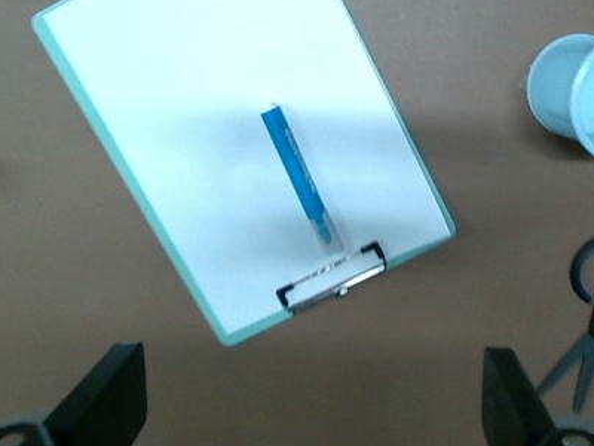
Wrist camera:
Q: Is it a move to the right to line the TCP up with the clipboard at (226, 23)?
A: no
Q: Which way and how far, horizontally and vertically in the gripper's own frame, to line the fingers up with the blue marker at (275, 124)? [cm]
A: Move the gripper 4.9 cm to the left and 4.9 cm up.
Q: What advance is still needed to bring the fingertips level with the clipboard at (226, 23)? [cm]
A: Around 29.9 cm to go.
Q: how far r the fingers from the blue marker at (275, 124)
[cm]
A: About 29.7 cm.
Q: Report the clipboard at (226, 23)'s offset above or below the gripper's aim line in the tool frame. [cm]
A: In the end effector's frame, the vertical correction needed to align with the clipboard at (226, 23) is 12.7 cm up.
